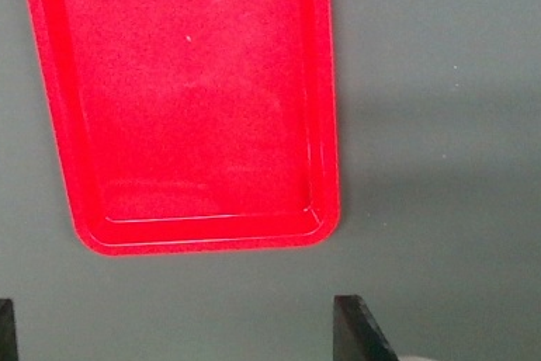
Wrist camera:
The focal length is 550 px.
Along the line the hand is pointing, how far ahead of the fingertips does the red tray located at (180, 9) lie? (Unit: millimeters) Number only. 351
